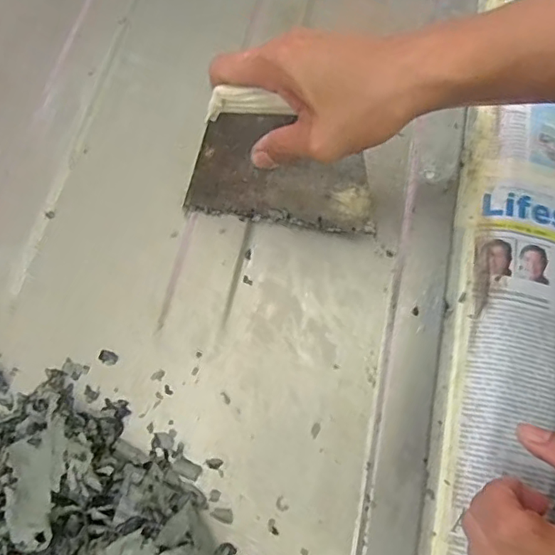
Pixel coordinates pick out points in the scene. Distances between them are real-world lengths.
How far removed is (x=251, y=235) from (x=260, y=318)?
0.063 meters

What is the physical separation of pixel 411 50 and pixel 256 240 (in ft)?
0.548

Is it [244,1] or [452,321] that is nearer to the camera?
[452,321]

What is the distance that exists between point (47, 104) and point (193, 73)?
0.406ft

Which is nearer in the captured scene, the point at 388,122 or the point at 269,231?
the point at 388,122

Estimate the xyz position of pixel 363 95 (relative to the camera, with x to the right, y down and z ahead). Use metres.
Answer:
(0.049, -0.103, 0.308)

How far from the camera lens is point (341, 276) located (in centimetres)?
39.6

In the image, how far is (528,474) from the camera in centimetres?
34.7

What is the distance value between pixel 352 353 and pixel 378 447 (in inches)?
2.50

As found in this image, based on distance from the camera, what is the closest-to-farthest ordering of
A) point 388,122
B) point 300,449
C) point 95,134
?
point 388,122 < point 300,449 < point 95,134

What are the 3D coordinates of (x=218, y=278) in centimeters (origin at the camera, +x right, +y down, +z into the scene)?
(-4.2, 0.1, 38.9)

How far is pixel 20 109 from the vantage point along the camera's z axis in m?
0.451

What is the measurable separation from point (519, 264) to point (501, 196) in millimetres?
56

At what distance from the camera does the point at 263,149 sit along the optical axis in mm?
366

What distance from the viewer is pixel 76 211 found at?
41.6cm

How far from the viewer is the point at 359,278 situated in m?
0.395

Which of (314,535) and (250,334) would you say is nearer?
(314,535)

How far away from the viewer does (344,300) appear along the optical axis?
1.278ft

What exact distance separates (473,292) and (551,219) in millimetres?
86

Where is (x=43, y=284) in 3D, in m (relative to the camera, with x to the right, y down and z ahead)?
(-0.170, 0.005, 0.396)

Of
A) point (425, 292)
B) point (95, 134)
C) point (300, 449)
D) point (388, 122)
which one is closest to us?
point (388, 122)

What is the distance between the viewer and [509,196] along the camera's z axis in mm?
416

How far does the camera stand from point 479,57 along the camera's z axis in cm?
29.4
